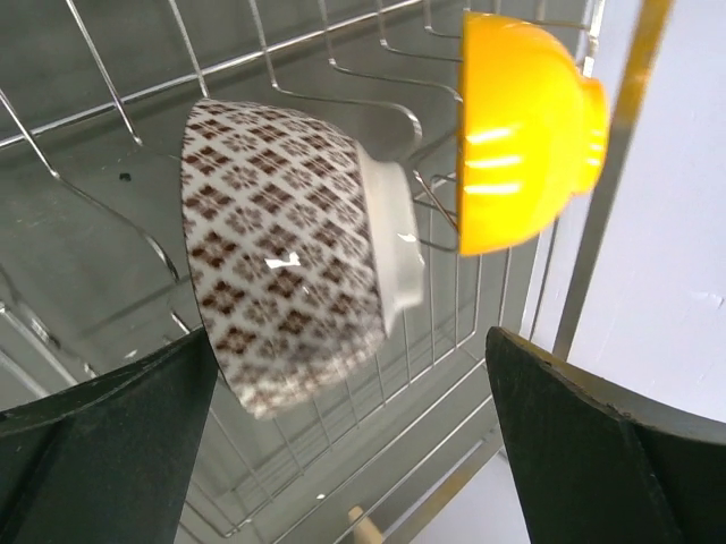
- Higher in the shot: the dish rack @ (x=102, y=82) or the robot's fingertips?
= the dish rack @ (x=102, y=82)
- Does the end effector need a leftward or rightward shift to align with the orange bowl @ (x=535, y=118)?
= right
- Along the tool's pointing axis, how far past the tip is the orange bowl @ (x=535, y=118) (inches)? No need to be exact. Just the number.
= 3
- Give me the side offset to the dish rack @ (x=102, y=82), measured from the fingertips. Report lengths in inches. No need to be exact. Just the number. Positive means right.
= -4
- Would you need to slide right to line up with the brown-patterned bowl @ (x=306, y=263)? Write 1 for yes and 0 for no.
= 0
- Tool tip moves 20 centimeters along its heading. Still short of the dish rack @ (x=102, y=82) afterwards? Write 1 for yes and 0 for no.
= 0
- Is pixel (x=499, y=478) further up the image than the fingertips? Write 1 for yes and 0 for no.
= 0
